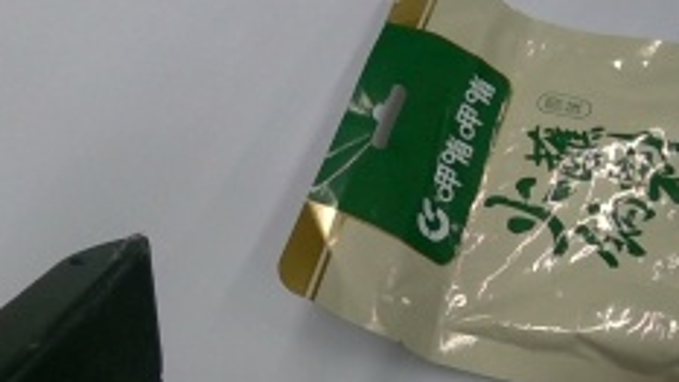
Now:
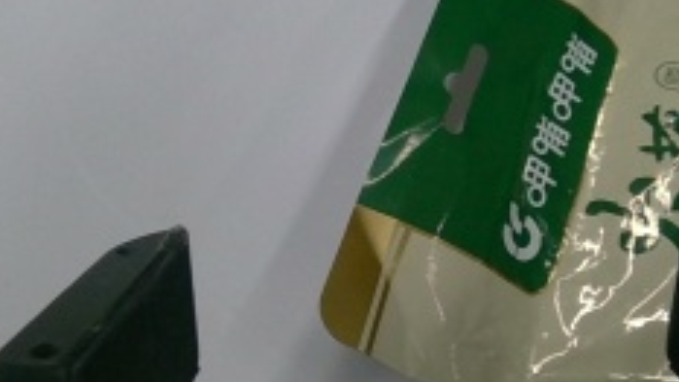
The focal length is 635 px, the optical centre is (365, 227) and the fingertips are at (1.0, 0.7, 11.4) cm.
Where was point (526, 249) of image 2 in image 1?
[437, 232]
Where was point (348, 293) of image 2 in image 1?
[298, 259]
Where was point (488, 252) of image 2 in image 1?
[407, 234]
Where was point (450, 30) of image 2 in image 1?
[377, 75]
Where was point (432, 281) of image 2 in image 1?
[363, 253]
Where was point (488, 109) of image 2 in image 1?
[406, 131]
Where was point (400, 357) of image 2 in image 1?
[338, 304]
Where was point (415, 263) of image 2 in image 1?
[350, 241]
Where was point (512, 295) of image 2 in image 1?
[425, 265]
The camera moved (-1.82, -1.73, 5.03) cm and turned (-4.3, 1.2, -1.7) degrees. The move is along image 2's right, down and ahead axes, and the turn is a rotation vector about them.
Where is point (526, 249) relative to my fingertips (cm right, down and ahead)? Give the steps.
In image 1: (437, 232)
Lens distortion: small
With the camera's turn undone = (437, 232) rotated by (4.3, -1.2, 1.7) degrees = (424, 186)
Shift in x = 424 − 526 = -102 px
Pixels from centre = 424 − 365 = 59 px
Depth = (focal length × move right − pixels from centre × move ahead) / shift = (635 × (-1.82) − 59 × 5.03) / (-102) = (-1155.7 − 296.77) / (-102) = -1452.47 / (-102) = 14.2 cm
Right of the camera = (x − centre x) × depth / focal length = (526 − 365) × 14.2 / 635 = 3.6 cm
Down from the camera = (y − centre y) × depth / focal length = (249 − 227) × 14.2 / 635 = 0.5 cm
From the fingertips = (right, down, depth) − fingertips = (3.6, 0.5, 14.2) − (1.0, 0.7, 11.4) = (2.6, -0.2, 2.8) cm
Between the fingers? no
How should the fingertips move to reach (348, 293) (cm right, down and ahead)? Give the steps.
In image 1: (298, 259)
Lens distortion: small
With the camera's turn undone = (298, 259) rotated by (4.3, -1.2, 1.7) degrees = (284, 209)
Shift in y = 209 − 293 = -84 px
Pixels from centre = 209 − 227 = -18 px
Depth = (focal length × move down − pixels from centre × move ahead) / shift = (635 × (-1.73) − (-18) × 5.03) / (-84) = (-1098.55 − (-90.54)) / (-84) = -1008.01 / (-84) = 12.0 cm
Right of the camera = (x − centre x) × depth / focal length = (348 − 365) × 12.0 / 635 = -0.3 cm
Down from the camera = (y − centre y) × depth / focal length = (293 − 227) × 12.0 / 635 = 1.2 cm
From the fingertips = (right, down, depth) − fingertips = (-0.3, 1.2, 12.0) − (1.0, 0.7, 11.4) = (-1.3, 0.5, 0.6) cm
Between the fingers? yes
